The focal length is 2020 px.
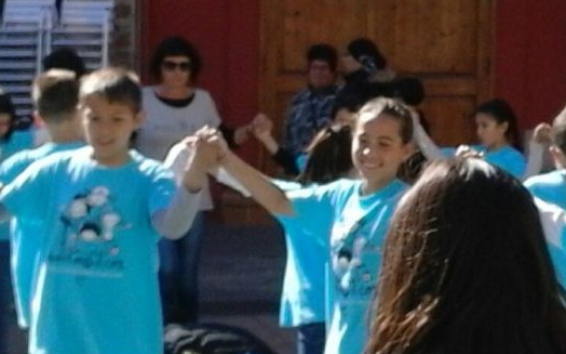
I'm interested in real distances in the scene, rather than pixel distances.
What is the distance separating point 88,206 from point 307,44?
10333mm

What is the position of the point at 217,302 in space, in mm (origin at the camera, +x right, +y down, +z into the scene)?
(-423, 810, 13074)

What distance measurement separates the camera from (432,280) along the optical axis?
3.04 metres

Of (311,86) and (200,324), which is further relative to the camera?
(311,86)

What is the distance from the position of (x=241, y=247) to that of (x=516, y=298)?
1254cm

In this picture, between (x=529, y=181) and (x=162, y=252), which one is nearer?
(x=529, y=181)

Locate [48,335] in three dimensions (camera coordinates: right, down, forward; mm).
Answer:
(-765, 513, 6589)

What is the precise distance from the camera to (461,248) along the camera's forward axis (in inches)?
120

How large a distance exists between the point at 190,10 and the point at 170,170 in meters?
10.3

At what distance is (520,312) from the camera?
3033 millimetres

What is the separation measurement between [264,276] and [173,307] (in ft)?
9.47

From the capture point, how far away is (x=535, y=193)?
7212 millimetres

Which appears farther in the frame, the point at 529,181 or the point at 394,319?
the point at 529,181

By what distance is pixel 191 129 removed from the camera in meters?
12.4

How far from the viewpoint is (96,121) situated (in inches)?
259

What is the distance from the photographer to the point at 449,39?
17073mm

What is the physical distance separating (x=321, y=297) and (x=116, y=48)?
29.8ft

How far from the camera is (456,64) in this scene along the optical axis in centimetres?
1710

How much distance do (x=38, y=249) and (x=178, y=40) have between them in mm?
5831

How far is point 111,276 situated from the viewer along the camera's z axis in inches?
259

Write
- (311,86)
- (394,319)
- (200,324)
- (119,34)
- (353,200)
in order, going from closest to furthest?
(394,319)
(353,200)
(200,324)
(311,86)
(119,34)

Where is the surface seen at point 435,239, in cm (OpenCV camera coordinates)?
(23, 9, 305)

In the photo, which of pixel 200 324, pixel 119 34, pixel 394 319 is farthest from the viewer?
pixel 119 34
